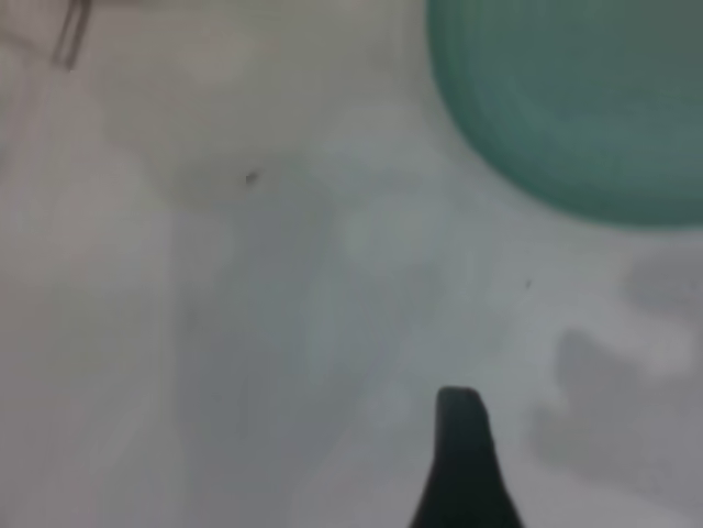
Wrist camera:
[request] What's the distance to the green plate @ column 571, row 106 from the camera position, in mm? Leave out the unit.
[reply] 300
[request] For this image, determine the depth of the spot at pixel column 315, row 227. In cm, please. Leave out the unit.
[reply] 34.6
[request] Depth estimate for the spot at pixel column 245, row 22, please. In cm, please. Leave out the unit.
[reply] 37.0
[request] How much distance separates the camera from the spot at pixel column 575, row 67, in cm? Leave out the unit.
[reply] 30.1
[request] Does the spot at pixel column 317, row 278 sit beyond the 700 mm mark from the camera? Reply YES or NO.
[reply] NO
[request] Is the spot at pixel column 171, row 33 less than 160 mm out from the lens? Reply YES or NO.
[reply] NO
